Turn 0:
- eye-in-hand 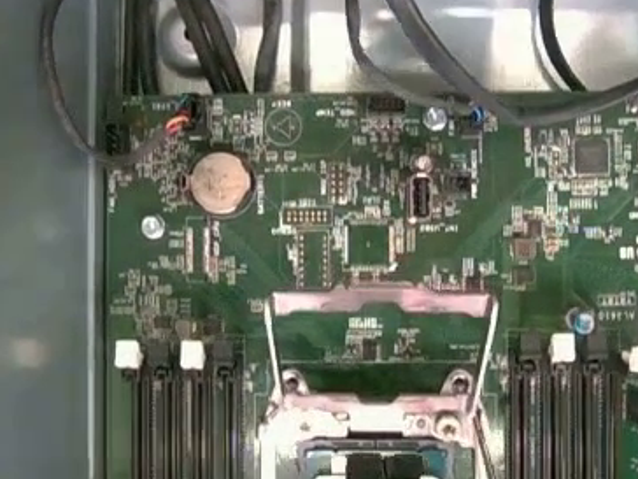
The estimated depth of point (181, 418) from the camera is 9.2 in.
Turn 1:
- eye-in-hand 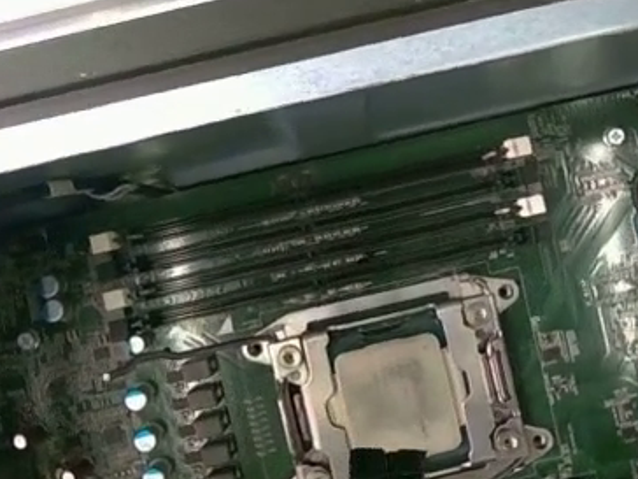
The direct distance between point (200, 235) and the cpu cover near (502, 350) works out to 4.6 in.
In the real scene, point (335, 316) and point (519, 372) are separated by 2.8 in, point to point.
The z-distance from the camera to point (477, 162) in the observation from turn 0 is 9.0 in.
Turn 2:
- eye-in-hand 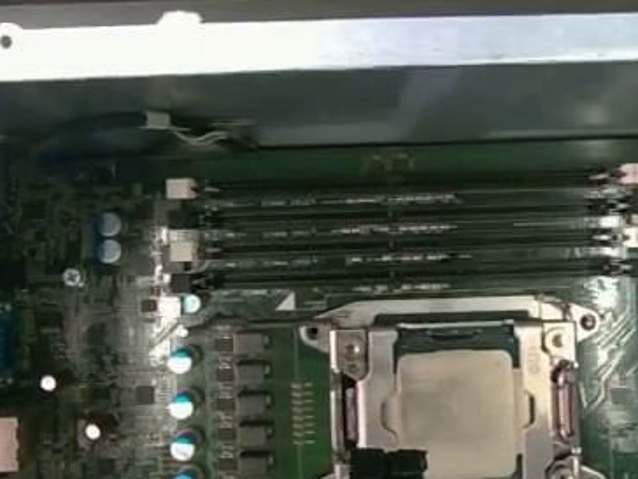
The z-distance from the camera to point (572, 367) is 9.1 in.
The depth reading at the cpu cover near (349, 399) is 9.3 in.
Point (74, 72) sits 3.6 in from the camera.
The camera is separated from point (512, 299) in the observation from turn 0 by 9.0 in.
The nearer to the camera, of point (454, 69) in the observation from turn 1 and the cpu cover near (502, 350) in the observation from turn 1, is point (454, 69) in the observation from turn 1.
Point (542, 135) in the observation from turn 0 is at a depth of 8.9 in.
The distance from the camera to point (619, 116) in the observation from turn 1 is 9.9 in.
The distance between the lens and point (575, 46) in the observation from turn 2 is 3.5 in.
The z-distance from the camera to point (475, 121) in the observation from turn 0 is 8.9 in.
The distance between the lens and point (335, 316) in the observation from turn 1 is 10.0 in.
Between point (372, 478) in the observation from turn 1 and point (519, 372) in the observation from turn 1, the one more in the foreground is point (372, 478) in the observation from turn 1.
